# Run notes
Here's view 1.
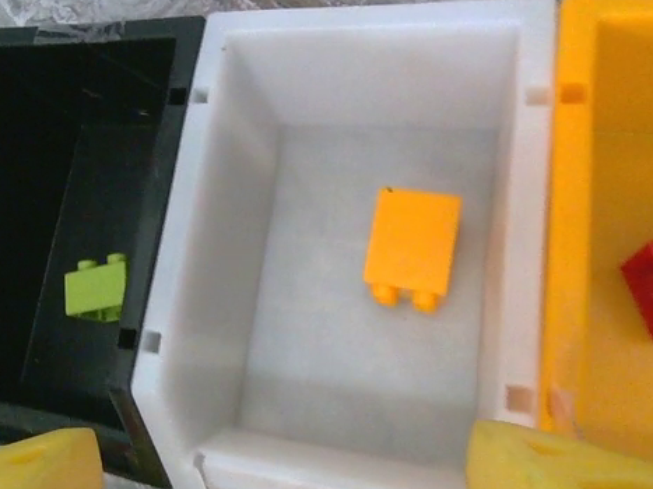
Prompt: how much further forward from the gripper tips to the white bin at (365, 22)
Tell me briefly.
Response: 13.1 centimetres or so.

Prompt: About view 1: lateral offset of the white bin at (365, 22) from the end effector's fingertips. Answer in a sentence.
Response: It's 3.0 centimetres to the right.

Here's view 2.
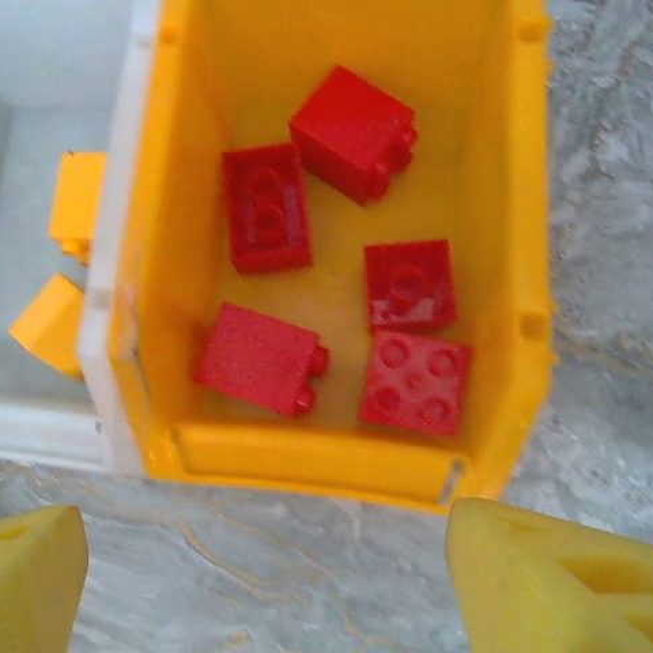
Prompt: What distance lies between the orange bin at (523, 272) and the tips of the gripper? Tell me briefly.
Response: 9.8 centimetres.

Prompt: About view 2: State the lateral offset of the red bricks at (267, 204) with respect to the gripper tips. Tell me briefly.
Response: 0.2 centimetres to the right, roughly.

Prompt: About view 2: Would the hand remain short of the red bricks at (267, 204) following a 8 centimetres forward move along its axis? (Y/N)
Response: Y

